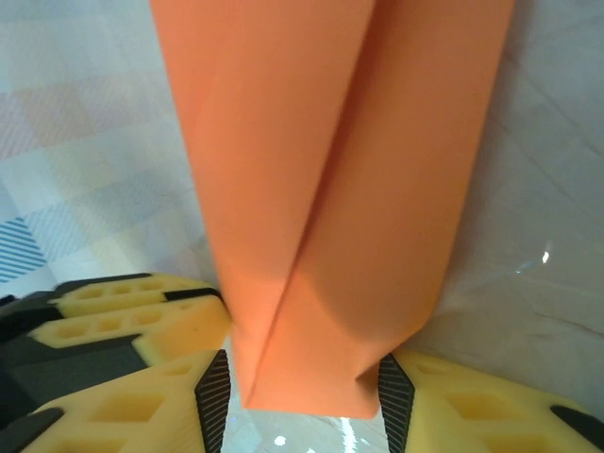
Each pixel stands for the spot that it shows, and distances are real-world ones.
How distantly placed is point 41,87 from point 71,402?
8.05 inches

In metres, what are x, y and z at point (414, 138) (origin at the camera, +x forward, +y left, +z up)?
(0.065, -0.021, 0.016)

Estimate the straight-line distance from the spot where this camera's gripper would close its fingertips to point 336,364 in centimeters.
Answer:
2.1

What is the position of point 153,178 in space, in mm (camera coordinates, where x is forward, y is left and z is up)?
(155, 60, 21)

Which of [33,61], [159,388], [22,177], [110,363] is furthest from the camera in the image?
[22,177]

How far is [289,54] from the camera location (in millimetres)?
74

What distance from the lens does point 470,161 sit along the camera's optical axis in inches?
2.40

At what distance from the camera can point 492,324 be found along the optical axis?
2.88 inches

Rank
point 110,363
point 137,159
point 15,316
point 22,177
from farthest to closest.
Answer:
point 22,177
point 137,159
point 15,316
point 110,363

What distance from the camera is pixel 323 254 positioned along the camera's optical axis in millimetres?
93

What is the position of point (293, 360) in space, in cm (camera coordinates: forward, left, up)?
(12.7, 0.2, -4.5)

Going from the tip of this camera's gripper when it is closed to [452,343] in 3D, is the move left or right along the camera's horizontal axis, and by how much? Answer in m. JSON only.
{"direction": "right", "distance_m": 0.033}

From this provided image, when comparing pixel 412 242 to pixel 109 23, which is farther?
pixel 109 23

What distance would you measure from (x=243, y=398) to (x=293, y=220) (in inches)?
4.55

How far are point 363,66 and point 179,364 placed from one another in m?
0.071

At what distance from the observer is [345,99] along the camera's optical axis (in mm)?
70

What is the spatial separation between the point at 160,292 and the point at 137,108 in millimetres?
72

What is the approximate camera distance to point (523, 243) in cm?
6.2

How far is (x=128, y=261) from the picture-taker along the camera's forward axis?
0.775ft

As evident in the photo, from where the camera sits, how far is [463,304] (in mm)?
76

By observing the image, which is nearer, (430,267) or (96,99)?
(430,267)

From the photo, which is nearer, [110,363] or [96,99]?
[110,363]

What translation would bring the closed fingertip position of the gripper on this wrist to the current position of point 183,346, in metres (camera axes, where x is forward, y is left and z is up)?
(0.036, 0.041, -0.006)

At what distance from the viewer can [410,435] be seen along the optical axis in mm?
69

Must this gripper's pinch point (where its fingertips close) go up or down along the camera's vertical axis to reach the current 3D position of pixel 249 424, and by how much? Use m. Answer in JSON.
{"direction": "down", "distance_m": 0.077}

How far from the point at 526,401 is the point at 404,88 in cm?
5.8
